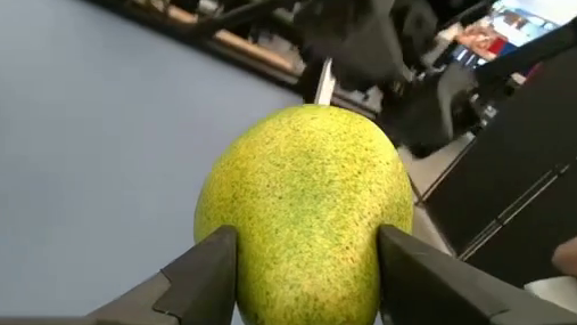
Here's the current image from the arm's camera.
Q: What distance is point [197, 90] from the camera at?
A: 51.8cm
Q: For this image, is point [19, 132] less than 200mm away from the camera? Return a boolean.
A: false
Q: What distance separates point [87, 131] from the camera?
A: 33.3cm
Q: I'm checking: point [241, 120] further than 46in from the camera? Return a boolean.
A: false
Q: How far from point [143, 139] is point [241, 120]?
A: 16.8cm
